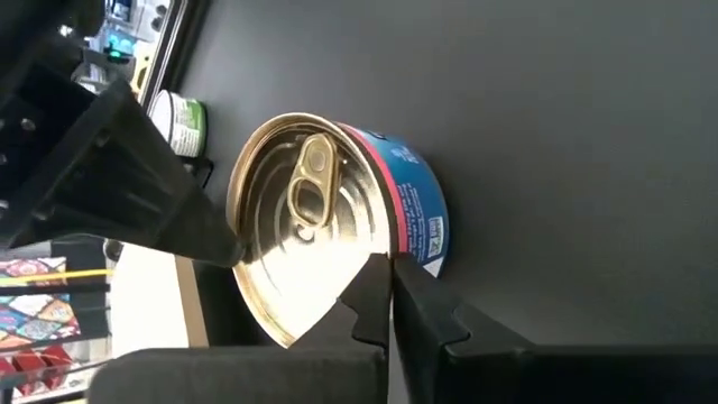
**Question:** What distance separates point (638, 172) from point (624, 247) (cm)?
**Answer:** 2.2 centimeters.

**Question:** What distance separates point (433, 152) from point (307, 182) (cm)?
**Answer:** 5.6 centimeters.

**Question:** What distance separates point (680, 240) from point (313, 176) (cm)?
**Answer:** 10.9 centimeters.

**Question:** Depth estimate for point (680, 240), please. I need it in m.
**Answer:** 0.093 meters.

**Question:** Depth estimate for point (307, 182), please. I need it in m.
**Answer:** 0.137 meters.

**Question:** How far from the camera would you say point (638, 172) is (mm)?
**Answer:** 101 millimeters.

